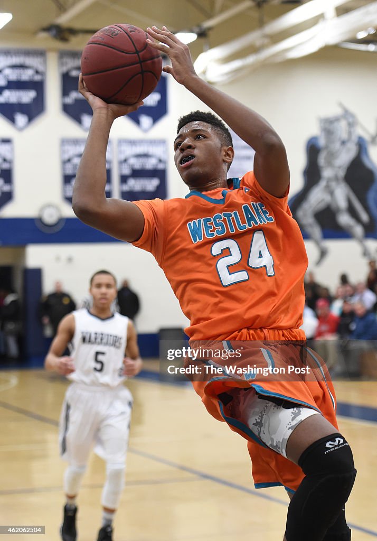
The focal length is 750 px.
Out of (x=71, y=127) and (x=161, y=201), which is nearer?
(x=161, y=201)

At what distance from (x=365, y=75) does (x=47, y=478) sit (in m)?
13.8

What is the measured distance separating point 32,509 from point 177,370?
288 cm

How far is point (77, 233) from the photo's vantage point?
16.8 m

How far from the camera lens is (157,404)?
34.4ft

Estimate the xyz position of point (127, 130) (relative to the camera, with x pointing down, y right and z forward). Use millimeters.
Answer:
(-3152, -1371, 16938)

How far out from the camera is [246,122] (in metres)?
2.52

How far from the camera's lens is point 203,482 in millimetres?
6031

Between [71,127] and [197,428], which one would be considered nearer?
[197,428]

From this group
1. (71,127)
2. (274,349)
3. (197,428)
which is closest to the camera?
(274,349)

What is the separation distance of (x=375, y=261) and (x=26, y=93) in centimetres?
853

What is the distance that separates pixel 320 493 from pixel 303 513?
0.08 m

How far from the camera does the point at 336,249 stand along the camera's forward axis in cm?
1745

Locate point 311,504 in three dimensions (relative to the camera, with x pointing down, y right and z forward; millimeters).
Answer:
(700, 367, 2250)

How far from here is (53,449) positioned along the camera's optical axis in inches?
297

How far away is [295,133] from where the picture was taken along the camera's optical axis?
56.7 ft

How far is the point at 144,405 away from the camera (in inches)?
408

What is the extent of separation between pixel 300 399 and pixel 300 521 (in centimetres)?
39

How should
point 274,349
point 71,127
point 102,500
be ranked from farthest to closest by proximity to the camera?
point 71,127 > point 102,500 > point 274,349

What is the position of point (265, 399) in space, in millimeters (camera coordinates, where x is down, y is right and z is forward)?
(422, 252, 2475)

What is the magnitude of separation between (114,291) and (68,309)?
1040 centimetres

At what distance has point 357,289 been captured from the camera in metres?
13.3

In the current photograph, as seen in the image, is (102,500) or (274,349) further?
(102,500)
